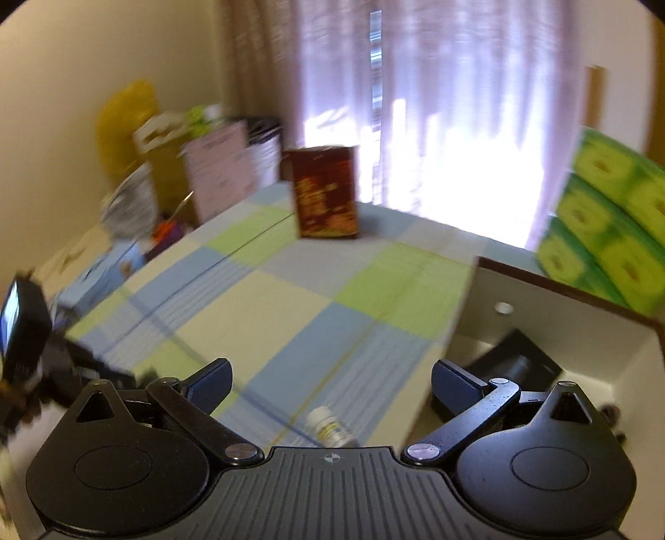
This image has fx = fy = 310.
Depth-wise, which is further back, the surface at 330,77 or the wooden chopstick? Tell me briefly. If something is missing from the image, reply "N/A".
N/A

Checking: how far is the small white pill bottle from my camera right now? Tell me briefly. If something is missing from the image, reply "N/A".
Estimated at 260 mm.

